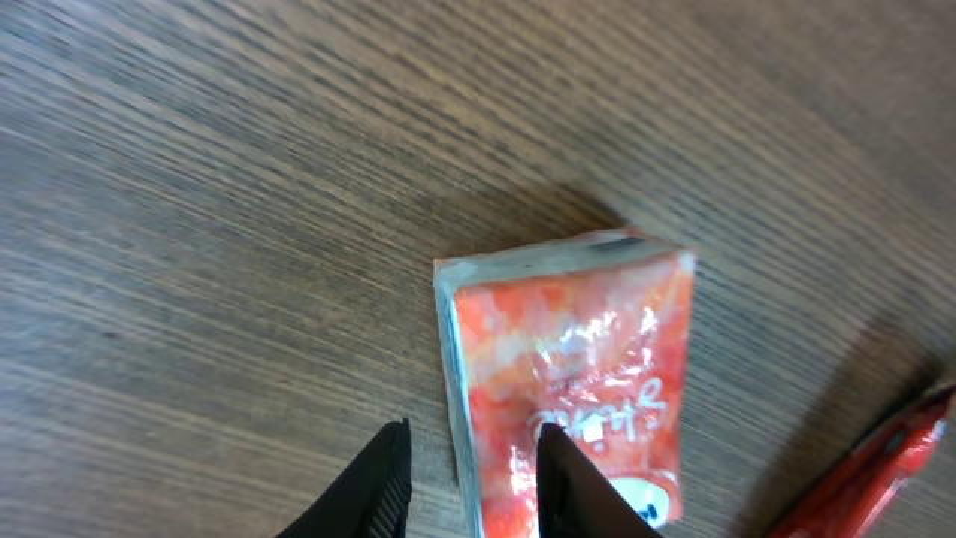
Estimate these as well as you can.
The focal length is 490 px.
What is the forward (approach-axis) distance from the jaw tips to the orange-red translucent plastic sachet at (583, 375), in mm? Approximately 6 mm
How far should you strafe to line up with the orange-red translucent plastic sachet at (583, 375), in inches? Right by 0.9 in
